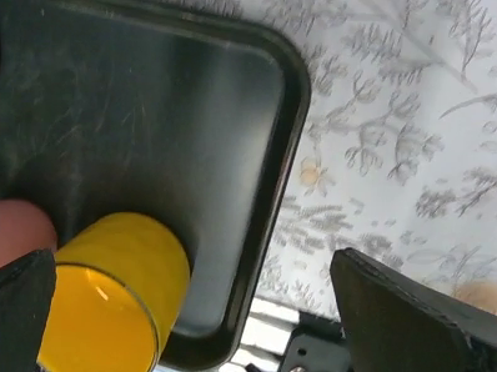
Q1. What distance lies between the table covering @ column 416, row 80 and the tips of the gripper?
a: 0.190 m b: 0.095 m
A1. a

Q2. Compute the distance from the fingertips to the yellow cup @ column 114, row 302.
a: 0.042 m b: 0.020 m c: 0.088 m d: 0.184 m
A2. d

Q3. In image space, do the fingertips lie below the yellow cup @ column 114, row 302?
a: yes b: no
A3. b

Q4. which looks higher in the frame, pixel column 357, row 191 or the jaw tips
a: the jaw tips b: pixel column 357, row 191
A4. b

